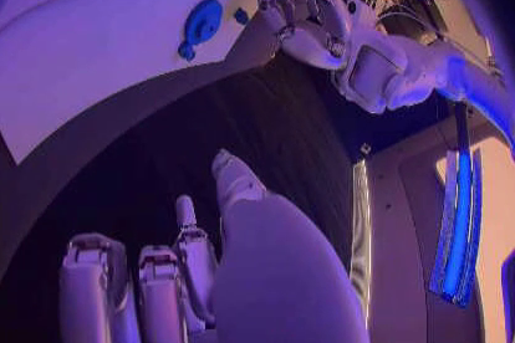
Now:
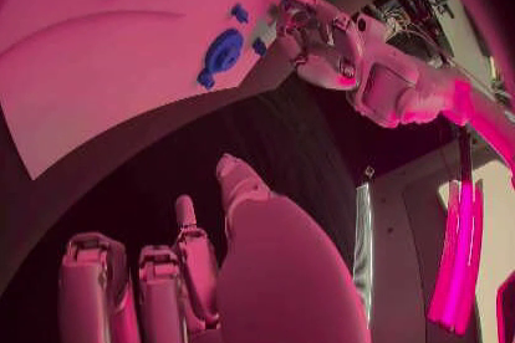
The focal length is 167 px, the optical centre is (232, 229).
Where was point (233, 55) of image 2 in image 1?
[212, 25]
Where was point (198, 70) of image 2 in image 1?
[178, 43]
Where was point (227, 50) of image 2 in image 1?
[206, 20]
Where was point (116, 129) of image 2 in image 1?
[98, 108]
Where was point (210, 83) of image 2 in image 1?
[191, 56]
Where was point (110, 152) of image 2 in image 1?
[94, 132]
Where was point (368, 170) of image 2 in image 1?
[364, 147]
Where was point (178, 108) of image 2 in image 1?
[161, 85]
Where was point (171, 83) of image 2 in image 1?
[150, 58]
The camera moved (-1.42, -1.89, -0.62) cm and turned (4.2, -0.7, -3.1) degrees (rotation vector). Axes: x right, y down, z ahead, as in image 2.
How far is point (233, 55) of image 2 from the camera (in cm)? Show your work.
In image 1: (212, 25)
Lens distortion: too large to triangulate
Depth ≈ 18.0 cm
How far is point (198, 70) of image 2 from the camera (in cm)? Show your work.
In image 1: (178, 43)
Lens distortion: too large to triangulate
Depth ≈ 18.9 cm
